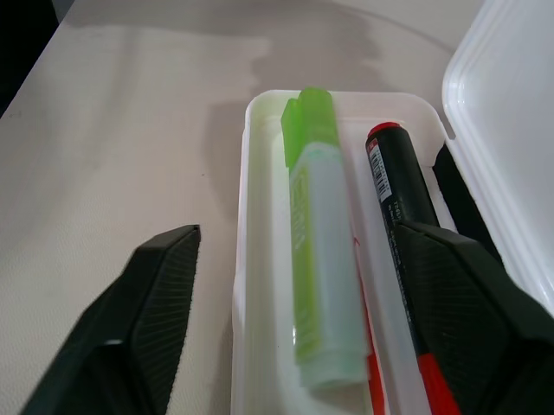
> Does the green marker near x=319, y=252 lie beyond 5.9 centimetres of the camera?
Yep.
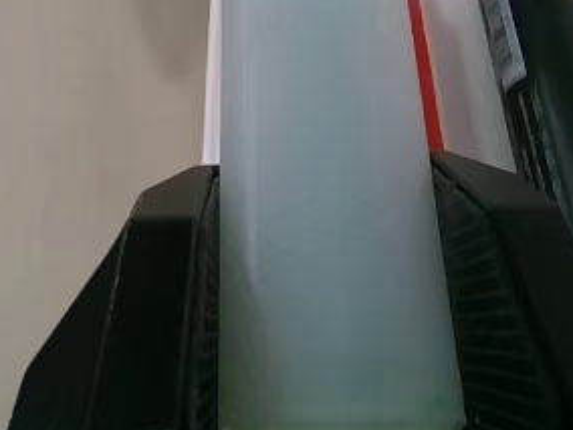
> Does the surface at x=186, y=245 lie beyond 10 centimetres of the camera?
Nope.
